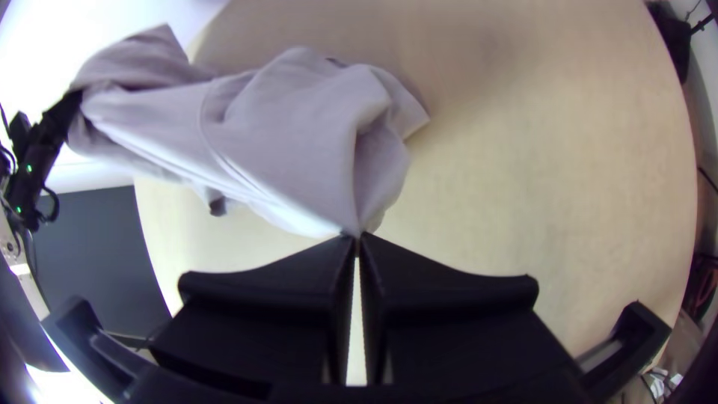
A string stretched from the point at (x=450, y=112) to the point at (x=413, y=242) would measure 0.123 m.
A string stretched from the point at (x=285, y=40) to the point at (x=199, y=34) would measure 0.264 m.
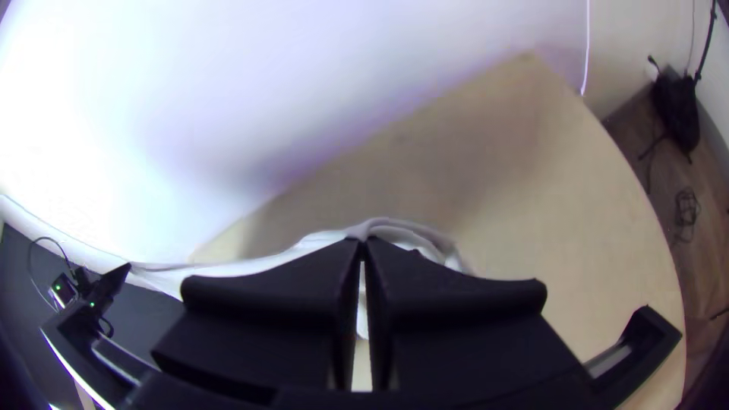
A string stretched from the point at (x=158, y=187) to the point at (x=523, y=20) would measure 0.900 m.
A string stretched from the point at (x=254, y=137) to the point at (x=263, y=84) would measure 0.122 m.
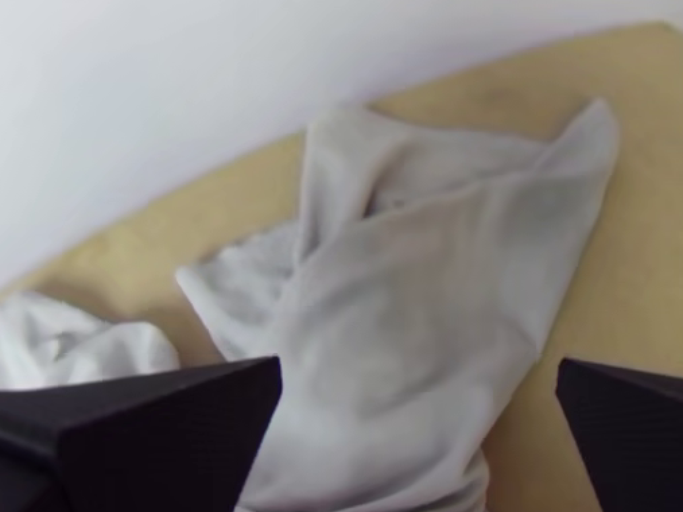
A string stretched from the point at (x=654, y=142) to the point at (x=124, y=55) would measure 0.363 m.
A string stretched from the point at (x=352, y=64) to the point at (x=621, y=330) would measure 0.260 m.
